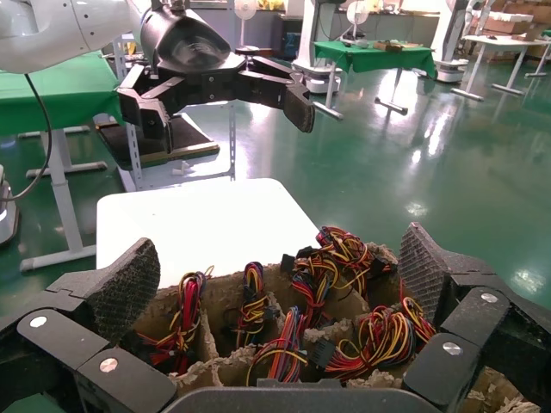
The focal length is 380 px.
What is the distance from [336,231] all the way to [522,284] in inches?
76.10

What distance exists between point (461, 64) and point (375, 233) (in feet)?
15.026

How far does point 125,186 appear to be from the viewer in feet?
7.448

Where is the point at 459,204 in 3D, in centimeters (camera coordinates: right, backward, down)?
(125.3, -264.0, -1.4)

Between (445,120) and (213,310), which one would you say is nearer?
(213,310)

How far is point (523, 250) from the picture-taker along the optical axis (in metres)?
2.251

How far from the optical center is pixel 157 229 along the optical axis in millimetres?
988

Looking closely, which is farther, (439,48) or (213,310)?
(439,48)

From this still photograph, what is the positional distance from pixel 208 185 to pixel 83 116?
588 mm

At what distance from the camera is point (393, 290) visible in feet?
1.718

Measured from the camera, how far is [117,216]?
3.347 ft

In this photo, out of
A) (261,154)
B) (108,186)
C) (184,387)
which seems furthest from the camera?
(261,154)

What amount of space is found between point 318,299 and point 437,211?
7.542ft

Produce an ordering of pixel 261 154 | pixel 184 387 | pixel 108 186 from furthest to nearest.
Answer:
pixel 261 154
pixel 108 186
pixel 184 387

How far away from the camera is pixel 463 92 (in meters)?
5.046

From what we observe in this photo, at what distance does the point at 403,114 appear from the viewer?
4156 mm

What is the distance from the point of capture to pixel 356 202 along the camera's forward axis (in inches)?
99.07

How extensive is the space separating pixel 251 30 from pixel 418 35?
11.388 feet

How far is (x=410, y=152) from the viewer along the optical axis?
3.299 metres

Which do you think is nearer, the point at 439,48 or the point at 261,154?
the point at 261,154

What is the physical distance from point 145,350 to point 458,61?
6316mm

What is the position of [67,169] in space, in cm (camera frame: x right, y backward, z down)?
(-139.9, -243.4, -24.6)

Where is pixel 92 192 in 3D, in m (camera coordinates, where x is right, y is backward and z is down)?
(-1.159, -2.303, -0.090)
